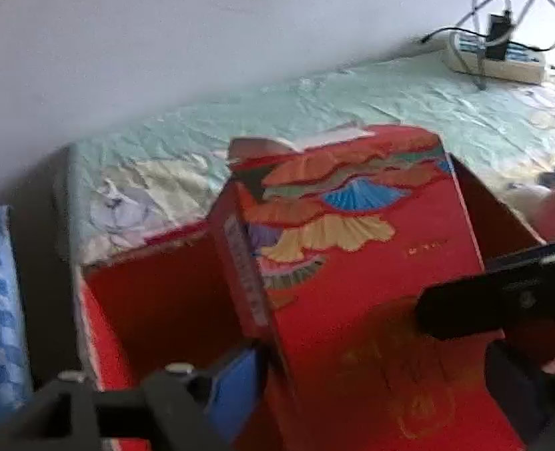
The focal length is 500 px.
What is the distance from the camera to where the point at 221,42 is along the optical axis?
66.2 cm

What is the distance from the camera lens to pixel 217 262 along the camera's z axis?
0.36 m

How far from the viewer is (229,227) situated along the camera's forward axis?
0.529ft

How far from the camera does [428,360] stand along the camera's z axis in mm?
149

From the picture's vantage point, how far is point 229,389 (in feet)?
0.38

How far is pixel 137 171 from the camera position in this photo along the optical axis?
60.0cm

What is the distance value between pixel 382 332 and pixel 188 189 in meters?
0.45

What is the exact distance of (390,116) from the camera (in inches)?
25.82

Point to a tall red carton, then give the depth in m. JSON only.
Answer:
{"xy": [369, 289], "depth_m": 0.150}

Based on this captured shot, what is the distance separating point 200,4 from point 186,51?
68 mm

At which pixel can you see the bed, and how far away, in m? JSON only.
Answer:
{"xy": [422, 109], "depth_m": 0.663}

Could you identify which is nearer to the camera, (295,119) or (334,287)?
(334,287)

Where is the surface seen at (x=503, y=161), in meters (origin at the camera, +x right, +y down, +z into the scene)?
(0.280, -0.082, 0.574)

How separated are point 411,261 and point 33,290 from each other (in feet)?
2.61

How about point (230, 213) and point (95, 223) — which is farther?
point (95, 223)

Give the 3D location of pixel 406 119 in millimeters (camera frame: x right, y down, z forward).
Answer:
(171, -144, 647)

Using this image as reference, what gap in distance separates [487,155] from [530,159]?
5.8 cm

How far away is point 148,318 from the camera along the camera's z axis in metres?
0.37

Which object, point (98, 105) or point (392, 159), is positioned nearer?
point (392, 159)

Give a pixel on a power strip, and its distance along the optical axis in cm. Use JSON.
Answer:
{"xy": [495, 56], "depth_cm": 70.2}
